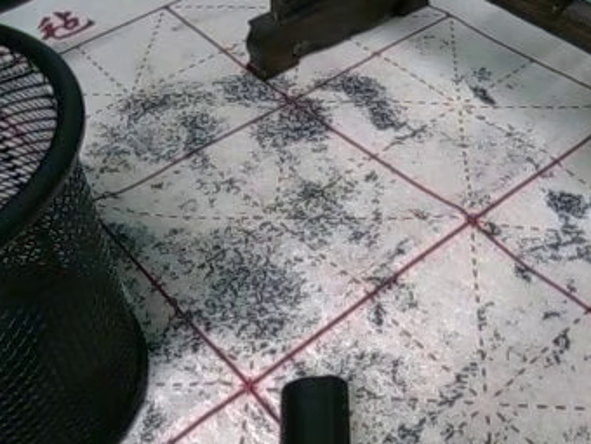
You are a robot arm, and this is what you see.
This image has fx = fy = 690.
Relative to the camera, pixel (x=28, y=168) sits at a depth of 19.1 centimetres.
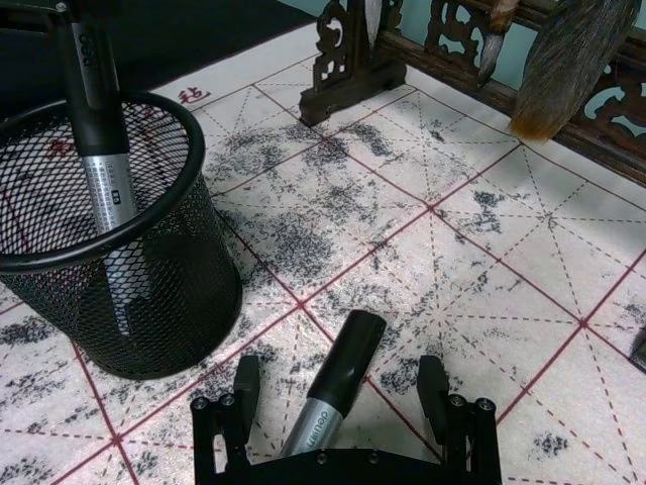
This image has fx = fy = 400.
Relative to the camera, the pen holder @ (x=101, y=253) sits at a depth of 11.2 centimetres.
